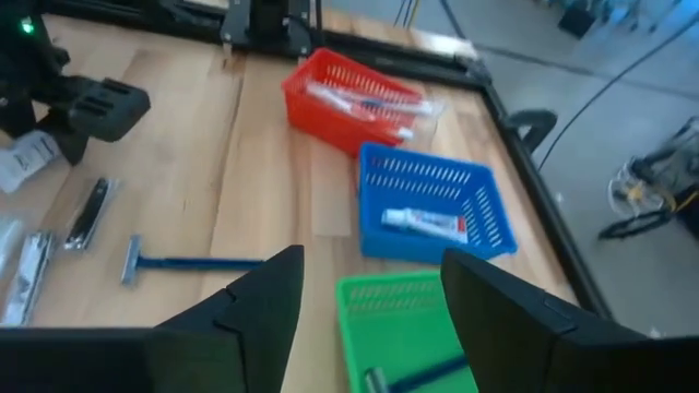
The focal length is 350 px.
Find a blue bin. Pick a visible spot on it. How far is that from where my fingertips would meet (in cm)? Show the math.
Where the fingertips would meet: pixel (380, 259), depth ≈ 10.9 cm
Blue bin: pixel (409, 179), depth ≈ 40.2 cm
Ahead = object depth − fingertip depth = 40.2 − 10.9 = 29.3 cm
Right of the fingertips ≈ 6.1 cm
Down from the fingertips ≈ -4.1 cm
Straight-line distance = √(ahead² + right² + down²) = √(29.3² + 6.1² + (-4.1)²) = 30.2 cm
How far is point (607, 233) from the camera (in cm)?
169.7
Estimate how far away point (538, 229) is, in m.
0.44
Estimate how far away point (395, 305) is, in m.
0.31
